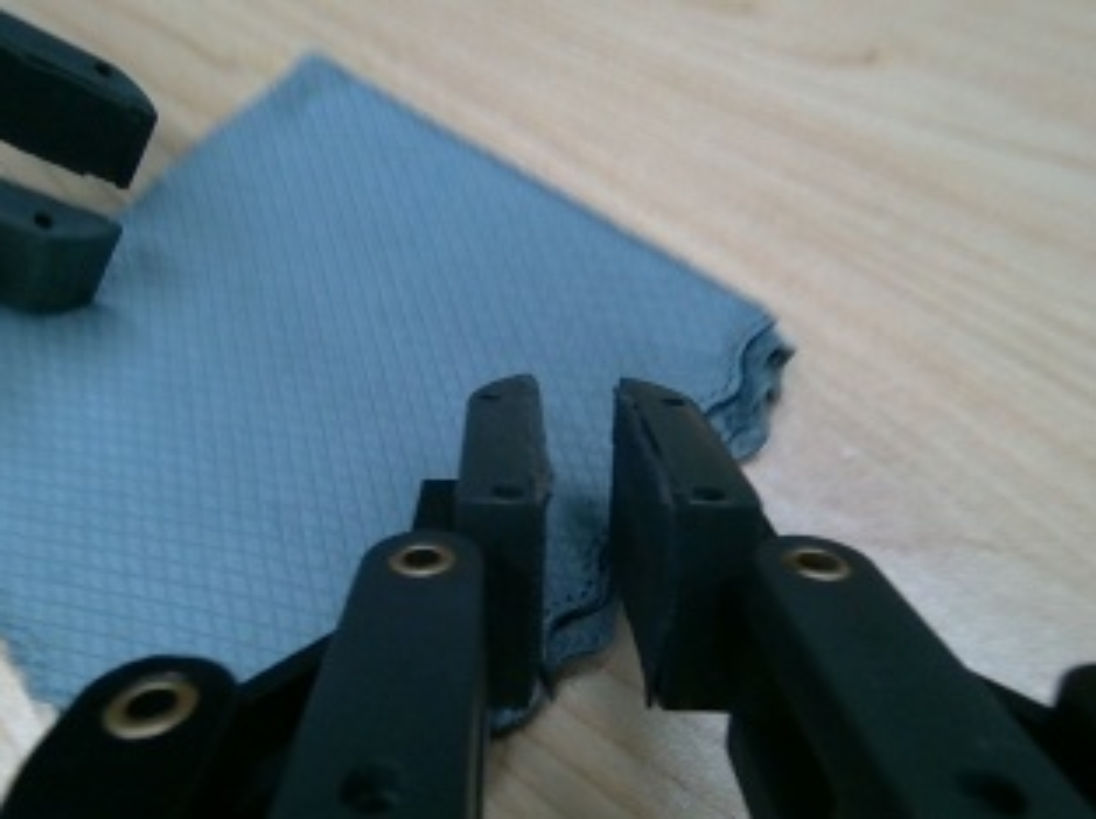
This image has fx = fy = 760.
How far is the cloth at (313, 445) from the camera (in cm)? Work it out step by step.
Real size ≈ 12.4 cm
Opposite edges: (12, 645), (627, 237)
Apparent size = sqrt((627 - 12)^2 + (645 - 237)^2) = 738 px
Depth = focal length * real size / apparent size = 760 * 12.4 / 738 = 12.8 cm
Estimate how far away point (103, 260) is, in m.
0.136
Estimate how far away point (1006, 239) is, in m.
0.143
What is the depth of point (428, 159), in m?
0.162
